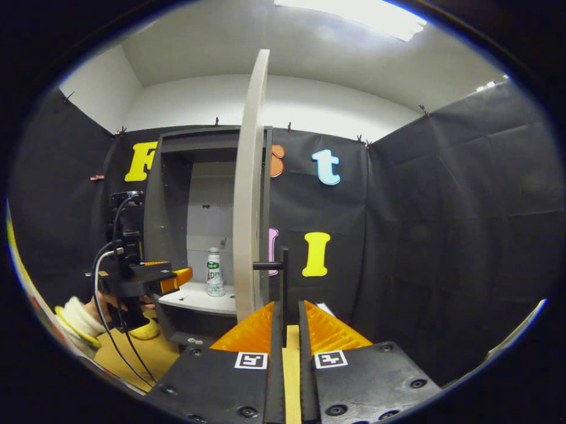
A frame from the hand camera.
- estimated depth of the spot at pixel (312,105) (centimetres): 111.7
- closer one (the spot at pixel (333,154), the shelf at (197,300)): shelf at (197,300)
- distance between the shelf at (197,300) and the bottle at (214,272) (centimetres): 11.9
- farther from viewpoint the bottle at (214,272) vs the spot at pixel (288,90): spot at pixel (288,90)
